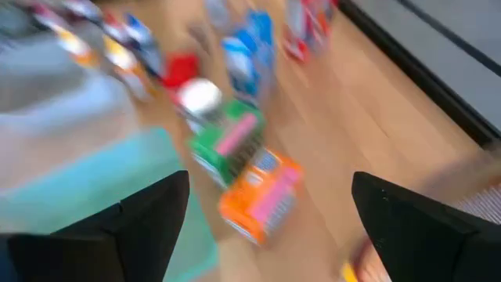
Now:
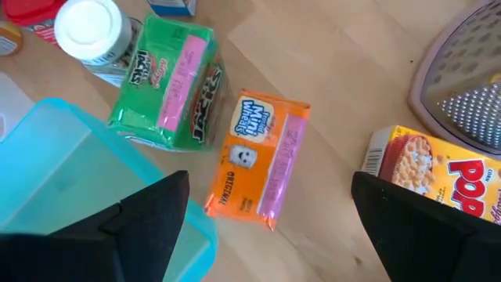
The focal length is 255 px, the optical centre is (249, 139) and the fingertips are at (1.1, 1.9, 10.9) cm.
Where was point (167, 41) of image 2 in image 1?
[236, 112]
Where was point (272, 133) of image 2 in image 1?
[275, 172]
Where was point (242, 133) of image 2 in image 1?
[258, 167]
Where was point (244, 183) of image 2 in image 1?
[248, 194]
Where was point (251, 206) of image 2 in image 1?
[247, 207]
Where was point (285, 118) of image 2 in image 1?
[285, 167]
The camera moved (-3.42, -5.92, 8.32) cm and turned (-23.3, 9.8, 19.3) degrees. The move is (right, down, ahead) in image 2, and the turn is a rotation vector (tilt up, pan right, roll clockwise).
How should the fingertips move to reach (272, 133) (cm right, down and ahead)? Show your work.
Match in image 1: (275, 172)
Lens distortion: small
Corrected for the turn = (275, 172) rotated by (23.3, -9.8, -19.3) degrees = (223, 65)
Parallax in y = 65 − 133 = -68 px
Pixels from centre = 65 − 139 = -74 px
Depth = (focal length × move down − pixels from centre × move ahead) / parallax = (255 × (-5.92) − (-74) × 8.32) / (-68) = (-1509.6 − (-615.68)) / (-68) = -893.92 / (-68) = 13.1 cm
Right of the camera = (x − centre x) × depth / focal length = (272 − 249) × 13.1 / 255 = 1.2 cm
Down from the camera = (y − centre y) × depth / focal length = (133 − 139) × 13.1 / 255 = -0.3 cm
Offset = (right, down, depth) − fingertips = (1.2, -0.3, 13.1) − (1.1, 1.9, 10.9) = (0.1, -2.2, 2.2) cm
Would closing now pinch that exact spot? no
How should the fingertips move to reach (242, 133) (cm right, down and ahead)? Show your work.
Match in image 1: (258, 167)
Lens distortion: small
Corrected for the turn = (258, 167) rotated by (23.3, -9.8, -19.3) degrees = (205, 65)
Parallax in y = 65 − 133 = -68 px
Pixels from centre = 65 − 139 = -74 px
Depth = (focal length × move down − pixels from centre × move ahead) / parallax = (255 × (-5.92) − (-74) × 8.32) / (-68) = (-1509.6 − (-615.68)) / (-68) = -893.92 / (-68) = 13.1 cm
Right of the camera = (x − centre x) × depth / focal length = (242 − 249) × 13.1 / 255 = -0.4 cm
Down from the camera = (y − centre y) × depth / focal length = (133 − 139) × 13.1 / 255 = -0.3 cm
Offset = (right, down, depth) − fingertips = (-0.4, -0.3, 13.1) − (1.1, 1.9, 10.9) = (-1.5, -2.2, 2.2) cm
Would closing now pinch that exact spot? no
